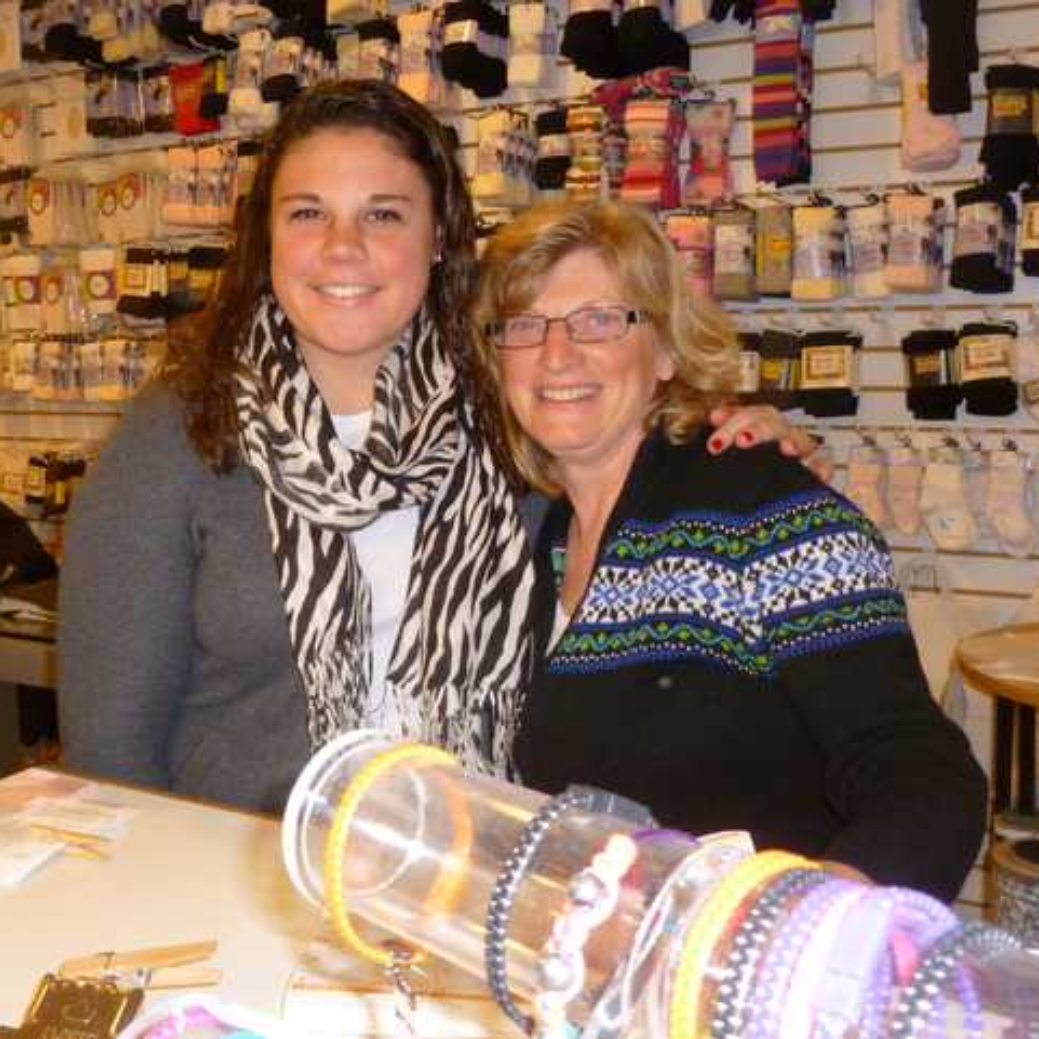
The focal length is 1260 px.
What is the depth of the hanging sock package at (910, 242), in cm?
333.4
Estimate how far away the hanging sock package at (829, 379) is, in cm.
351.0
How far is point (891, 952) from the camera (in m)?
0.472
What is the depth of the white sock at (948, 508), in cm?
341.8
